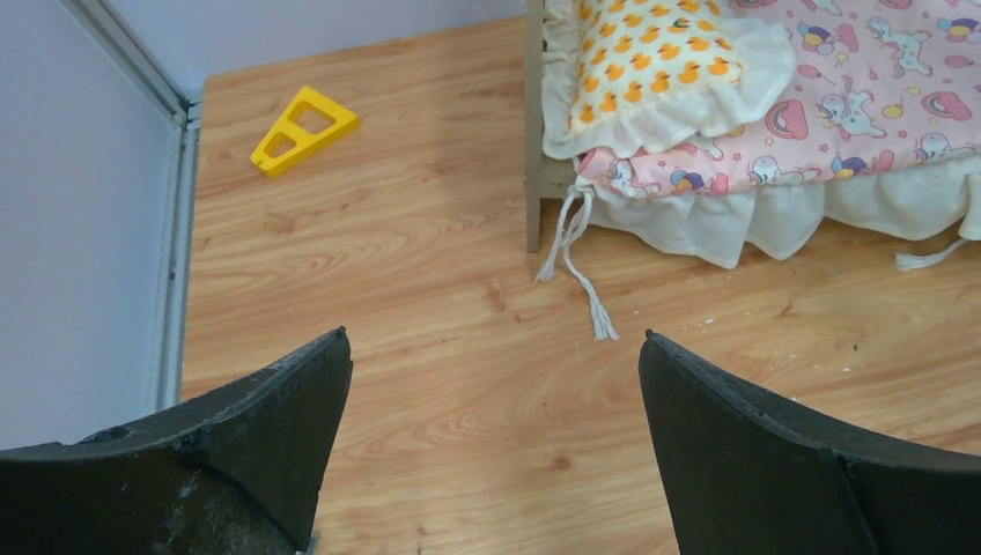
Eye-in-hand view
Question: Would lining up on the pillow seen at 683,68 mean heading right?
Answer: Yes.

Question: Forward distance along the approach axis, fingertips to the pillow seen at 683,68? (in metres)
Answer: 0.281 m.

